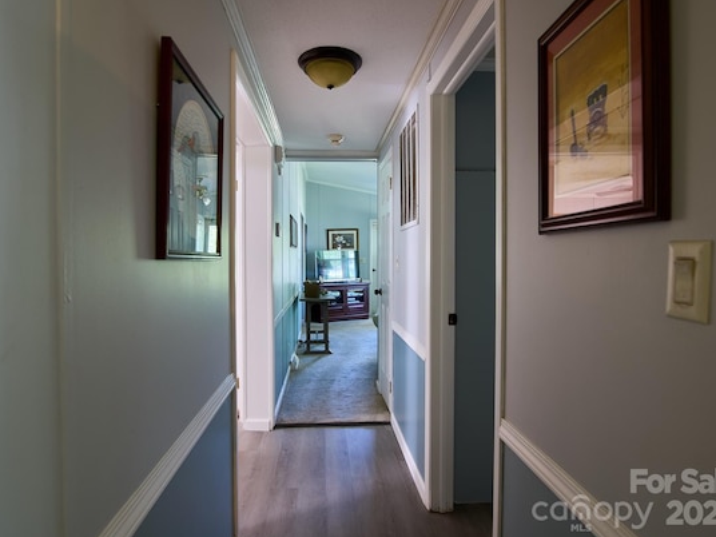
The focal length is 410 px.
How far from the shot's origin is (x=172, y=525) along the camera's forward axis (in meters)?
1.04

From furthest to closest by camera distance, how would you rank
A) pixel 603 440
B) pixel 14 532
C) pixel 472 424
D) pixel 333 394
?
pixel 333 394 > pixel 472 424 > pixel 603 440 > pixel 14 532

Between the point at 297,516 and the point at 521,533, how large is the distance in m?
1.35

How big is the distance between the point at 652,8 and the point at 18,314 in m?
1.03

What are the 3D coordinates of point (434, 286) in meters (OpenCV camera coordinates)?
(0.38, 0.09, 2.06)

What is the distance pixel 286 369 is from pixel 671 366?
3.75 metres

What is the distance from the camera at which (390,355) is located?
3.34 metres

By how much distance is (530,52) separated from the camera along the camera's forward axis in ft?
3.39

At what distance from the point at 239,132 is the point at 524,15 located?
6.56 ft

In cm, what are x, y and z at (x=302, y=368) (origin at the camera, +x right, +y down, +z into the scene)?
(-65, 115, 476)

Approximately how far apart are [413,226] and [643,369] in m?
1.81

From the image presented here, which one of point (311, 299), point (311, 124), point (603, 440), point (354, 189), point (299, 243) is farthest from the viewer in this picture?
point (354, 189)

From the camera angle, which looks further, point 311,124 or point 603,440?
point 311,124

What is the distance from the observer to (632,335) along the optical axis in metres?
0.73

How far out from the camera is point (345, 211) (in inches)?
350

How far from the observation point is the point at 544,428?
1012 mm

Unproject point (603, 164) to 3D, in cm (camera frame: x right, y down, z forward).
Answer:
(44, -19, 76)

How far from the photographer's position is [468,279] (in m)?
2.17

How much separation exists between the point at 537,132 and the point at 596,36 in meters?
0.25

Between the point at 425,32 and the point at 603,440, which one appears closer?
the point at 603,440

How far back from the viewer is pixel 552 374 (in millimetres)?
977

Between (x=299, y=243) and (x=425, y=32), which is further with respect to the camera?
(x=299, y=243)

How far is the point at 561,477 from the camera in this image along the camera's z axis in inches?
36.6
